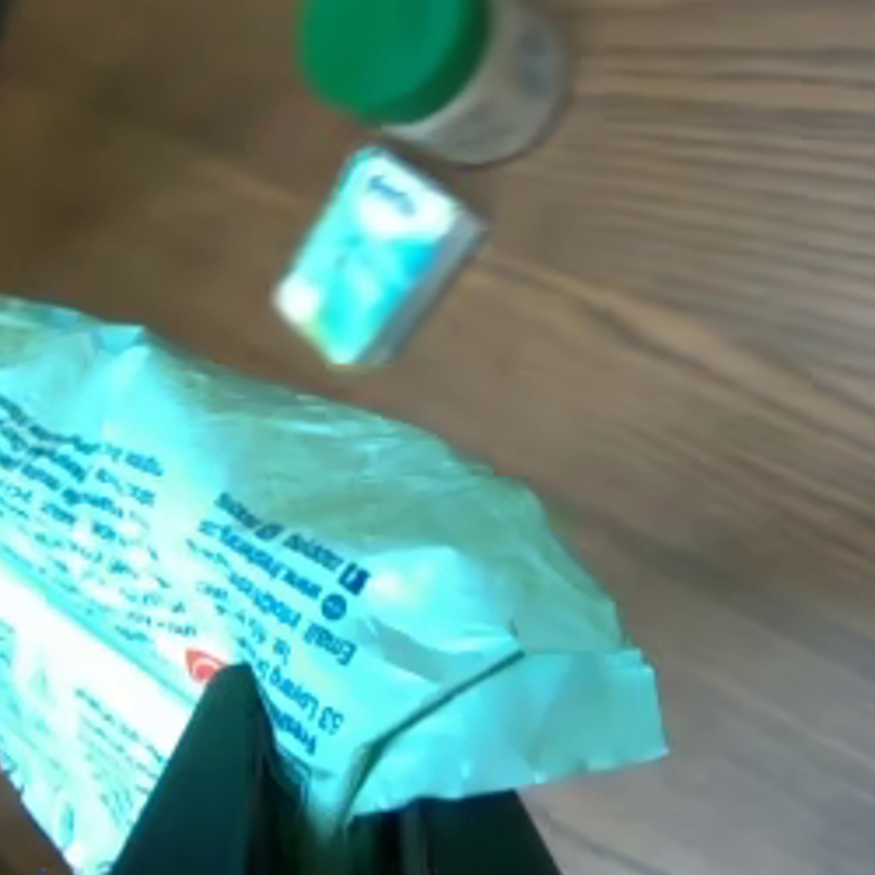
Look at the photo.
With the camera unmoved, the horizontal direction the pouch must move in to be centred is right.
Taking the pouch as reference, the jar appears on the right side in the photo.
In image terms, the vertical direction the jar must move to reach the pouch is down.
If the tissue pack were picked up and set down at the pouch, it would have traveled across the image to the left.
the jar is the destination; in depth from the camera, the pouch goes farther
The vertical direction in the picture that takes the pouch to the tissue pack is up.
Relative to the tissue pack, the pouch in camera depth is closer.
